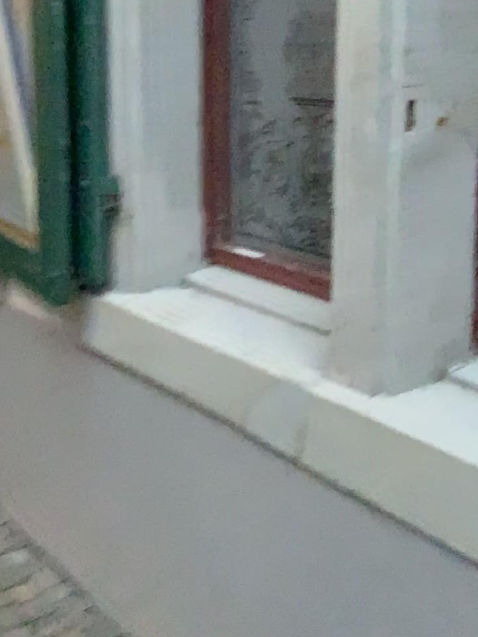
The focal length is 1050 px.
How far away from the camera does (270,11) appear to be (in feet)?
6.92

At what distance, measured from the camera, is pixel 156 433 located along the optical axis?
2207 millimetres

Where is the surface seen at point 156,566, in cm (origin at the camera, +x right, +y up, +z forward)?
(-18, -52, 230)

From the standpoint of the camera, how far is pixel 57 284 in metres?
2.35

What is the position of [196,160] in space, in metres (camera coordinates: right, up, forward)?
(-0.10, 0.36, 2.37)

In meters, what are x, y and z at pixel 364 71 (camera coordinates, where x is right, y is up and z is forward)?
(0.19, 0.37, 1.57)

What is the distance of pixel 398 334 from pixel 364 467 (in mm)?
211

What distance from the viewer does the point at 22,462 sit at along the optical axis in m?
2.86

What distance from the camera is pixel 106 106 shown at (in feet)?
7.32

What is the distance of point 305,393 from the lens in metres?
1.74

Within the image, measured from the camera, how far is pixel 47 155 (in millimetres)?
2265

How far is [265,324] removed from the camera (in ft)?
6.81

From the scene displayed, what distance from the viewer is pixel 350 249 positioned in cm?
166
